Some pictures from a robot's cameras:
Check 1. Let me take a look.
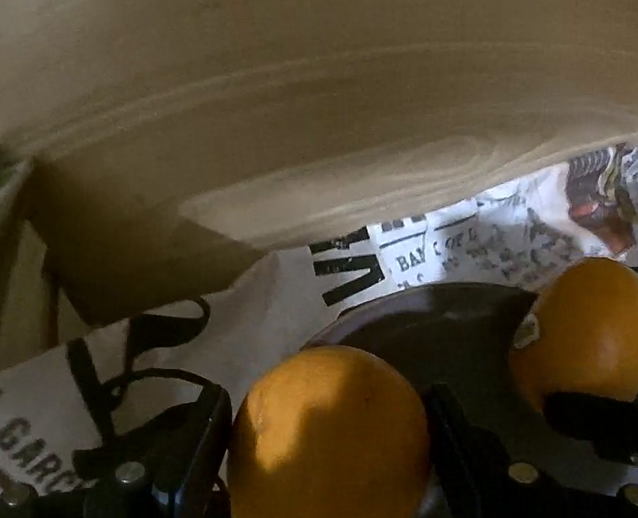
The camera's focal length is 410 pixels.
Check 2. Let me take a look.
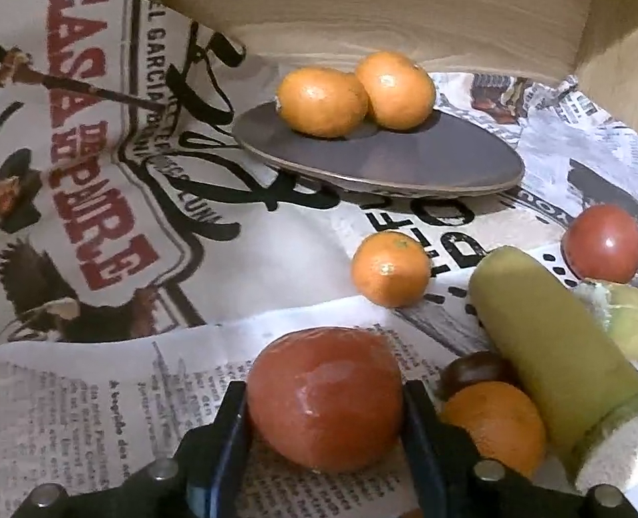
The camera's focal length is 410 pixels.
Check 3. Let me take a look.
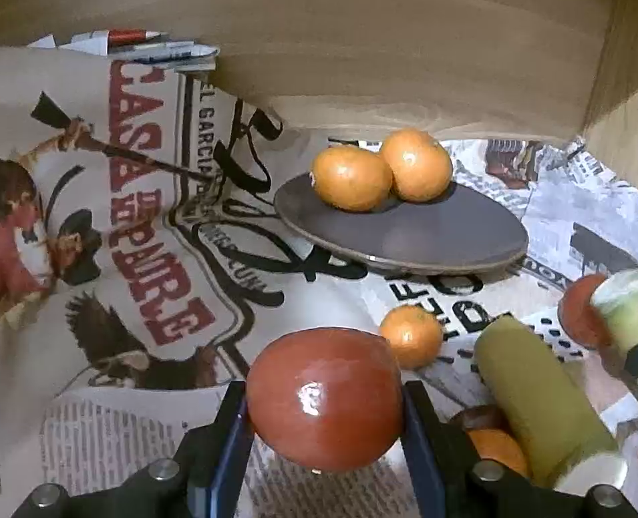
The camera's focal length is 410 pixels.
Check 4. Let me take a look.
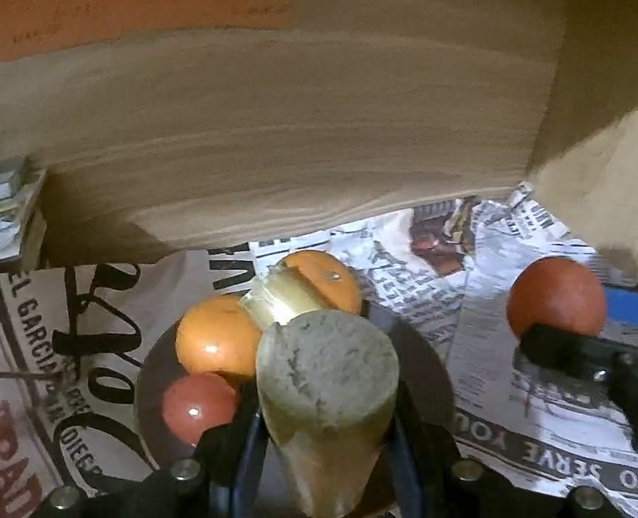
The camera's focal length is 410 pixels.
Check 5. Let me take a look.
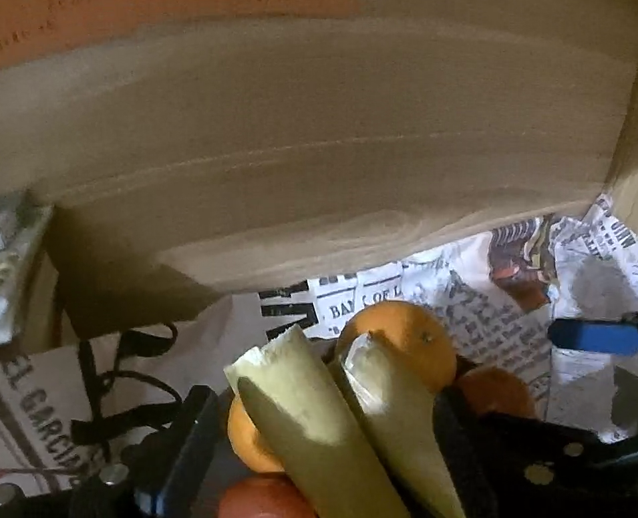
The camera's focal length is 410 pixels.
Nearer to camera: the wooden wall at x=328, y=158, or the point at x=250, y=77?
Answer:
the point at x=250, y=77
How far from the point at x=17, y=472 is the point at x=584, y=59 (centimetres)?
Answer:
about 47.7 centimetres
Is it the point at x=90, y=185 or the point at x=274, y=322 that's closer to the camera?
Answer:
the point at x=90, y=185
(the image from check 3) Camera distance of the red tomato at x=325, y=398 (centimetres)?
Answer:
about 9.1 centimetres
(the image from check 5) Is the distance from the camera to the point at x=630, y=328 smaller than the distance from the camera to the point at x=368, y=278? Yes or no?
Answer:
yes
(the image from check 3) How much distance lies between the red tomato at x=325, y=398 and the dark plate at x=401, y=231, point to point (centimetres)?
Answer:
about 23.6 centimetres
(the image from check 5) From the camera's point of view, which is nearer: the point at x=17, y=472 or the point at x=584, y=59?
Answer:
the point at x=17, y=472
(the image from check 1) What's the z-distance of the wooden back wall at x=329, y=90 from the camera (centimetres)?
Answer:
about 18.2 centimetres
